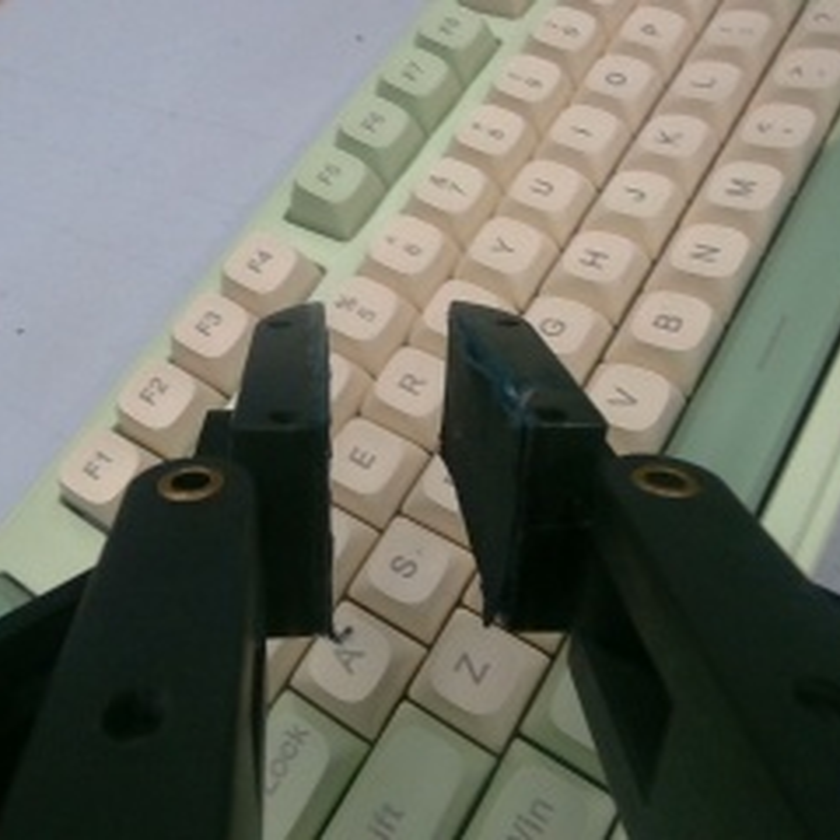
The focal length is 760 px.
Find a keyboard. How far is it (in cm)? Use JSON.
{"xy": [670, 173], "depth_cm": 16.6}
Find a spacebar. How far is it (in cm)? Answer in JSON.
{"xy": [747, 411], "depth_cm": 13.5}
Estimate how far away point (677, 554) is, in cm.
6.7
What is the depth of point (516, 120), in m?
0.179
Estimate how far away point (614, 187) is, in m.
0.166
